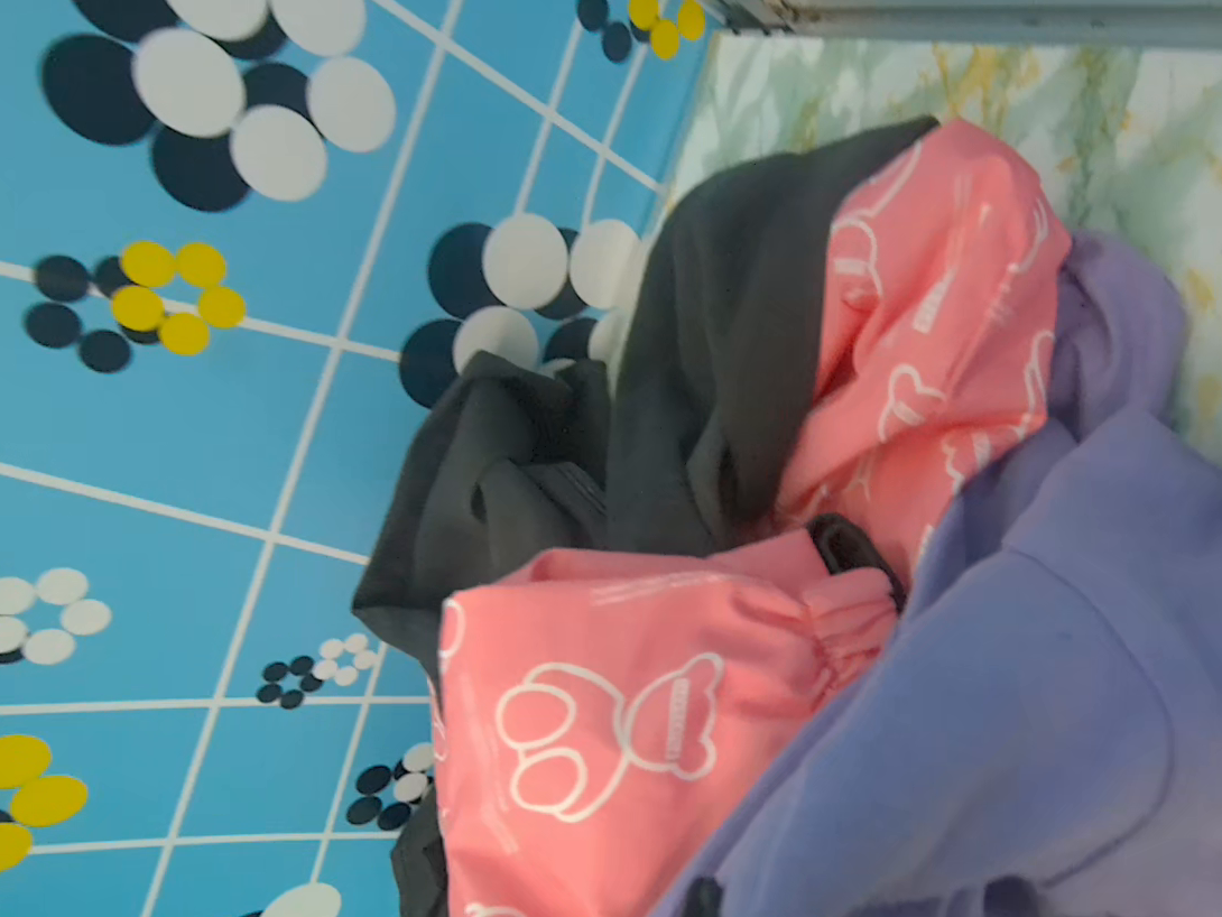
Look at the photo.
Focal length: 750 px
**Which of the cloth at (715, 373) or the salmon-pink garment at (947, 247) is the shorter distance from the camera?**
Pretty sure it's the salmon-pink garment.

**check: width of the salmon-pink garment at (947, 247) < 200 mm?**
yes

